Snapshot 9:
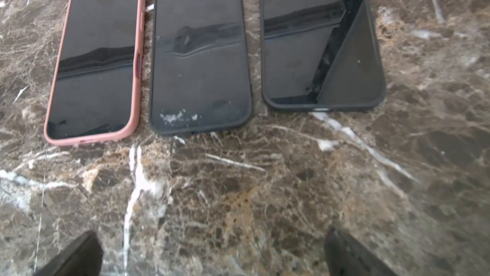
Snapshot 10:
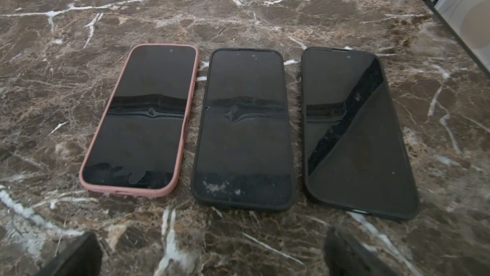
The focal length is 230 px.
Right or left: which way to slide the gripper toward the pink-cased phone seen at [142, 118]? From the hand's current position, the pink-cased phone seen at [142, 118] is to the left.
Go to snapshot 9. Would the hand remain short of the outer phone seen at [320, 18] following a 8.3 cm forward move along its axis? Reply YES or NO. YES
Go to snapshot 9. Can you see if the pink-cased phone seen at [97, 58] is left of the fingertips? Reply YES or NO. YES
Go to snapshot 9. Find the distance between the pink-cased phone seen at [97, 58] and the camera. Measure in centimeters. The pink-cased phone seen at [97, 58] has a depth from the camera of 18.8 cm.
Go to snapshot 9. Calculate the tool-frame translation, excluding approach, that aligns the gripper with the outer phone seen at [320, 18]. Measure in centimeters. Aligning the claw with the outer phone seen at [320, 18] in the gripper's frame takes 7.9 cm right and 6.7 cm up.
